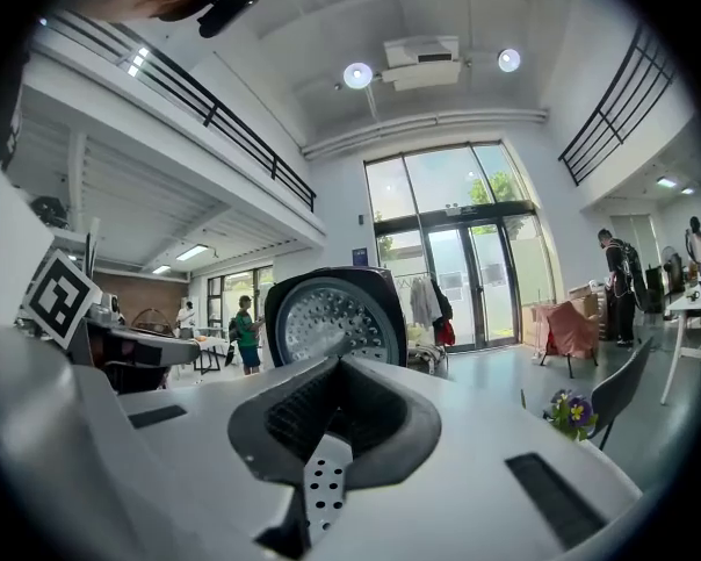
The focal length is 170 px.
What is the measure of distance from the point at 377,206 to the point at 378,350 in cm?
369.4

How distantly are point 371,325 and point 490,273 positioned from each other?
357.7cm

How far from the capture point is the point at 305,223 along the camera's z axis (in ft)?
9.492

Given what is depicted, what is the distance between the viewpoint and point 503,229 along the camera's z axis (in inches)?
107.51

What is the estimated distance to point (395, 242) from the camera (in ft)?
11.015

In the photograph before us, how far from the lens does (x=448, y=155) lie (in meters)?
3.156

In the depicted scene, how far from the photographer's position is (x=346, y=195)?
3521 millimetres

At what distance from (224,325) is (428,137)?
740.6 centimetres

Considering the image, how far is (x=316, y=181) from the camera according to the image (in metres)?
3.769

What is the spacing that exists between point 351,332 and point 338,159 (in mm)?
4530

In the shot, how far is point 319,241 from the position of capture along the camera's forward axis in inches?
132.70

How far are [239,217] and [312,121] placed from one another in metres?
3.329

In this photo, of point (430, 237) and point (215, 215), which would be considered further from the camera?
point (430, 237)

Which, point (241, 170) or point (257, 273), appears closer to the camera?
point (241, 170)

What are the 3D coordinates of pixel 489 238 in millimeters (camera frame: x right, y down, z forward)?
(2641, -768, 2819)

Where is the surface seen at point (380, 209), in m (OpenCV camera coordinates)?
(0.625, -1.471, 3.483)

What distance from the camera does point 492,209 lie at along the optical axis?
9.131ft

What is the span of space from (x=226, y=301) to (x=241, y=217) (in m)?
3.567

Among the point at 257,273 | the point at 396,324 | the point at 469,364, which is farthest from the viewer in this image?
the point at 257,273

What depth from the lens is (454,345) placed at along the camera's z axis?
283.1cm

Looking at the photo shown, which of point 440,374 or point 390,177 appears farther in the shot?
point 390,177

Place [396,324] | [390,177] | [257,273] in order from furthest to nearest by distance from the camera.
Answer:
1. [257,273]
2. [390,177]
3. [396,324]

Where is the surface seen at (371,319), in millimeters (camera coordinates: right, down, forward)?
(31, 56, 248)
